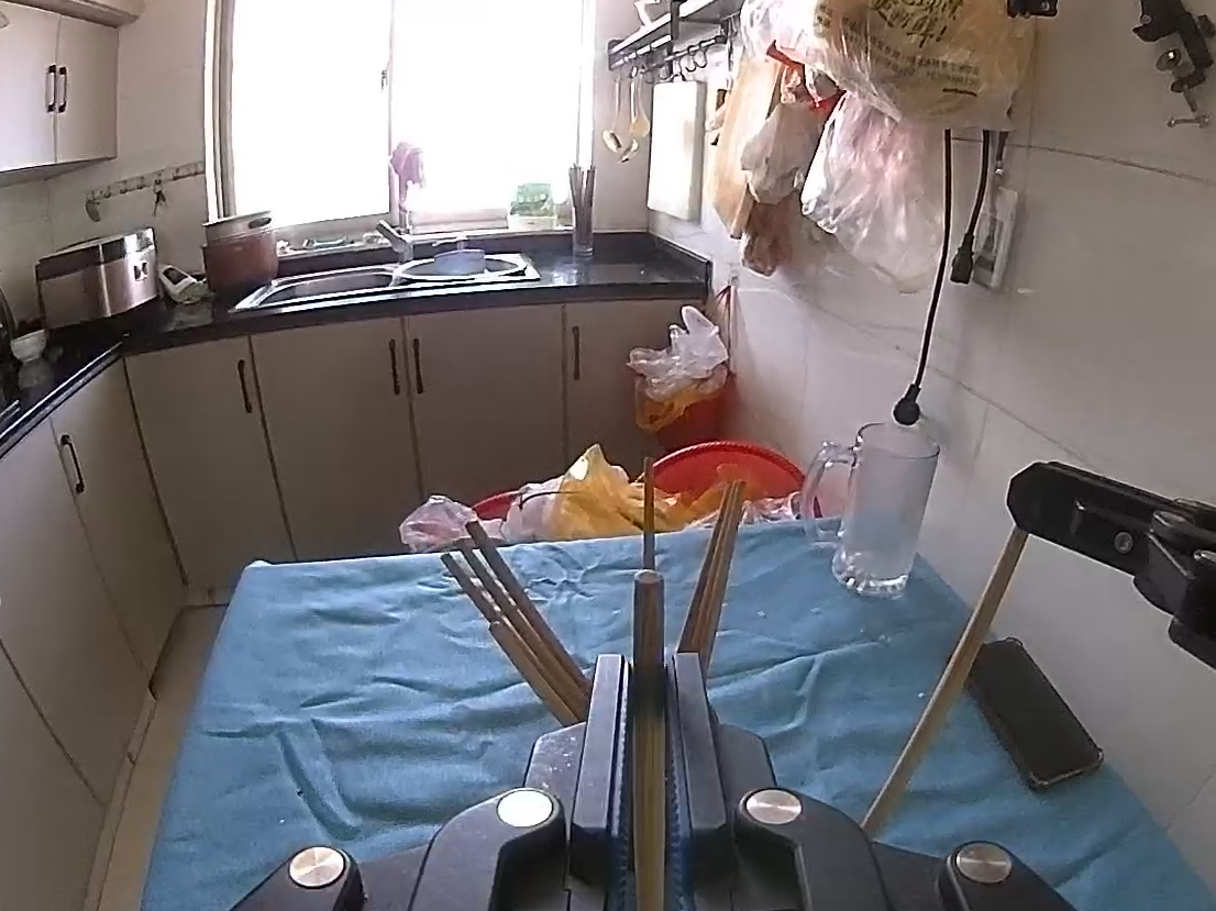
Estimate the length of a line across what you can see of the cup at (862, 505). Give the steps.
Real size: about 16.5 cm
Opposite edges: (844, 583), (882, 421)
Size in the image = sqrt((882 - 844)^2 + (583 - 421)^2) = 166 px
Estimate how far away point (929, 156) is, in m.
0.692
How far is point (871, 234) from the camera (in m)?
0.753
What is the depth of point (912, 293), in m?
0.826
